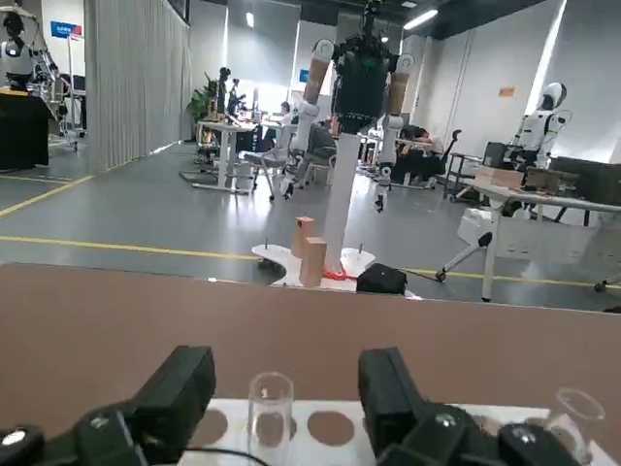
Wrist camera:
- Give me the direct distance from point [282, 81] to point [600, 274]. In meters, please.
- 5.37 m
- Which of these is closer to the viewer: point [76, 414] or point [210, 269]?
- point [76, 414]
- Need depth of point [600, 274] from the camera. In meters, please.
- 3.37 m
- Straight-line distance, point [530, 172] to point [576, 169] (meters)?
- 0.30 m
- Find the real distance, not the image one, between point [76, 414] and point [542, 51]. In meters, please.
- 6.51 m
